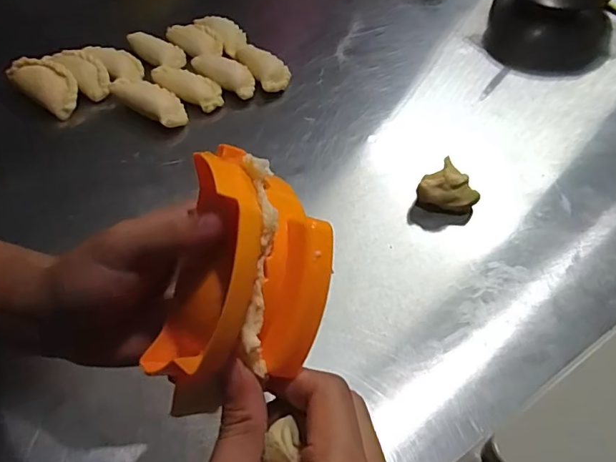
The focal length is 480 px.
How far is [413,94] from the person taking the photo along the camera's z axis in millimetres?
566

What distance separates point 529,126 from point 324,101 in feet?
0.754

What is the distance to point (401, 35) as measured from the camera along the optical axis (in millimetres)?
662

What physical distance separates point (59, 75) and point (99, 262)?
0.369 meters

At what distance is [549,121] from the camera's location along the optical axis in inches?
21.36

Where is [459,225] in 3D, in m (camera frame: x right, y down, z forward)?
(0.140, -0.006, 0.451)

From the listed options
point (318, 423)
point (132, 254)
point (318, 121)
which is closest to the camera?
point (318, 423)

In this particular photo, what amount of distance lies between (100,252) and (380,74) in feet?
1.531

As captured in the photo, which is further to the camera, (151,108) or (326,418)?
(151,108)

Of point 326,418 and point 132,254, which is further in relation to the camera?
point 132,254

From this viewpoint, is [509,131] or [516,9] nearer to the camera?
[509,131]

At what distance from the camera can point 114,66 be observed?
536mm

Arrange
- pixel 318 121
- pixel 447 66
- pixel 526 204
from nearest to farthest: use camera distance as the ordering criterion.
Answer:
pixel 526 204
pixel 318 121
pixel 447 66

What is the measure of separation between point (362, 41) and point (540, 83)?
0.767ft

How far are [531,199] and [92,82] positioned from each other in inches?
18.28

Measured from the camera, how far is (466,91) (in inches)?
22.67

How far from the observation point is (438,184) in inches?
16.96

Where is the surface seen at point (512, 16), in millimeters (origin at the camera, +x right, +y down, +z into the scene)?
(337, -356, 790)

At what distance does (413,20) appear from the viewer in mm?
708

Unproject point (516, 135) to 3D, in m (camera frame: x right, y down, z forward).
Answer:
(0.228, -0.106, 0.531)

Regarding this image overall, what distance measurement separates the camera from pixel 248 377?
199 mm

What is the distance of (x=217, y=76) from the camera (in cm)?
53.0

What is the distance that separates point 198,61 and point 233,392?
446 millimetres
